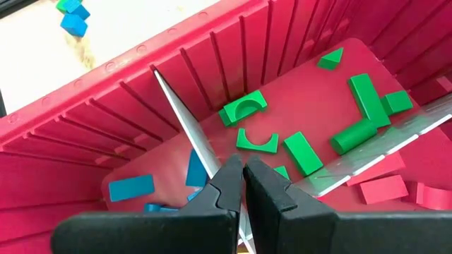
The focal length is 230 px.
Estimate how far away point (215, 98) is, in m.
0.342
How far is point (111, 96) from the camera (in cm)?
21.9
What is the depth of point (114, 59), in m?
0.207
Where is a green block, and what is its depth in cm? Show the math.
Pixel: (308, 162)
Edge pixels: (294, 159), (311, 148)
Span in the image = sqrt((311 - 294)^2 + (159 - 148)^2) = 20 px
True span ≈ 3.1 cm
Distance from the camera = focal length * true span / span in the image = 230 * 3.1 / 20 = 35.6 cm
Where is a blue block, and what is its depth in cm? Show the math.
Pixel: (131, 188)
Edge pixels: (129, 179), (133, 197)
Span in the image = sqrt((133 - 129)^2 + (197 - 179)^2) = 18 px
True span ≈ 3.0 cm
Distance from the camera = focal length * true span / span in the image = 230 * 3.0 / 18 = 38.3 cm
